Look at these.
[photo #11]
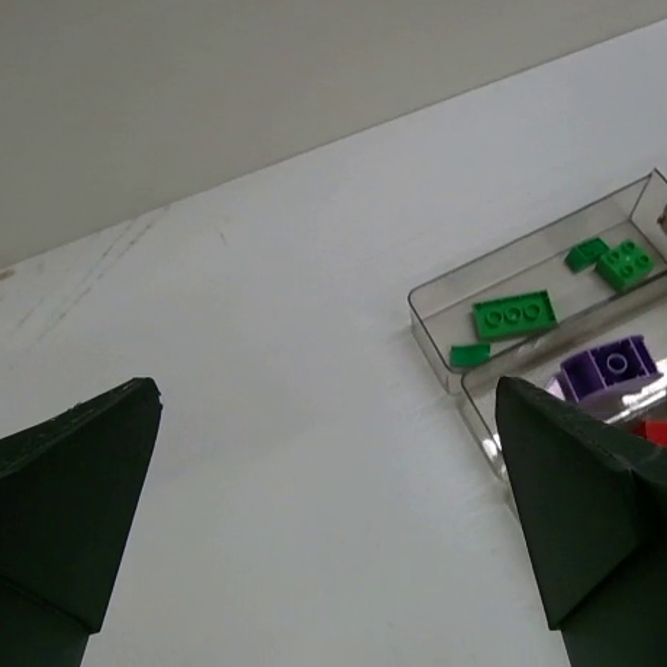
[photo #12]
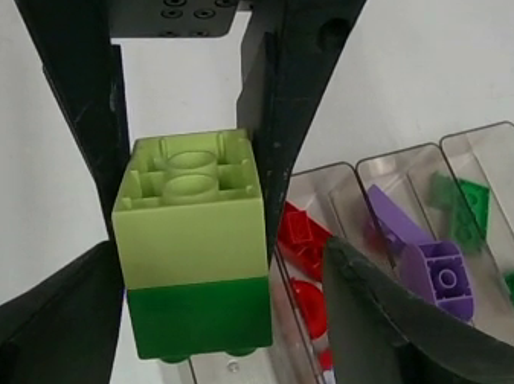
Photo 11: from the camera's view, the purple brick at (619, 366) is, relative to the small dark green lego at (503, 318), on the right.
